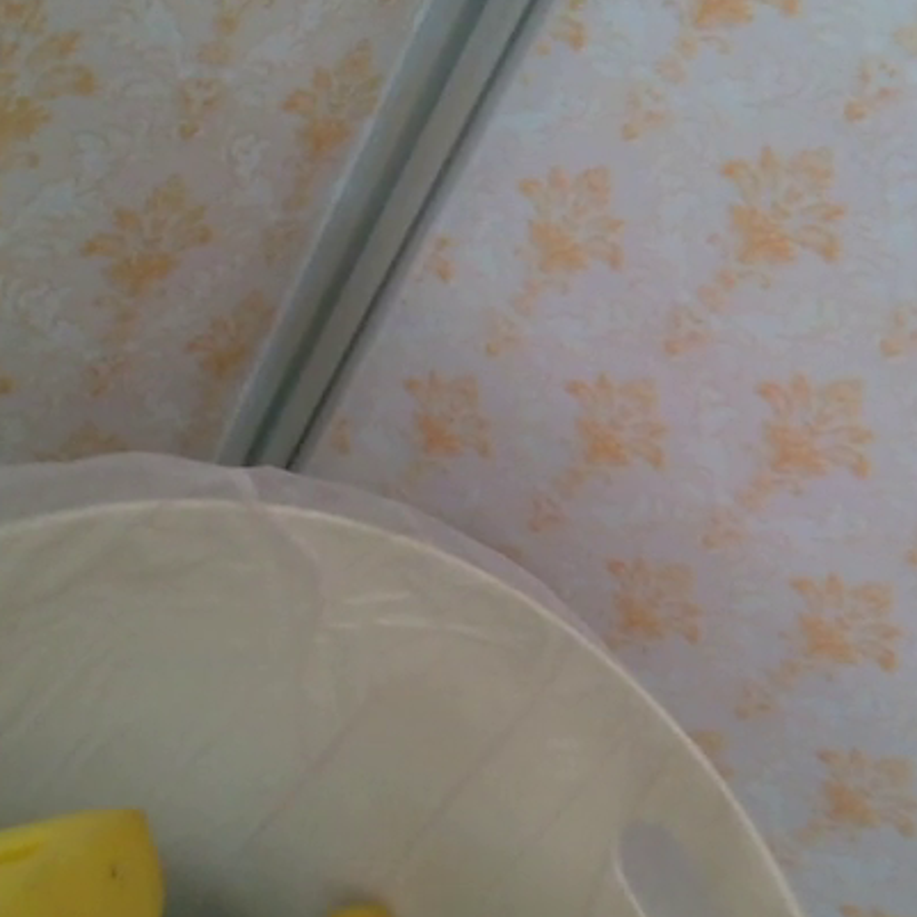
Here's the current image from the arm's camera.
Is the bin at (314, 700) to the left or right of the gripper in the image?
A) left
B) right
A
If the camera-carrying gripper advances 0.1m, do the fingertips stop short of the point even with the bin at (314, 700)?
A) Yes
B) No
A
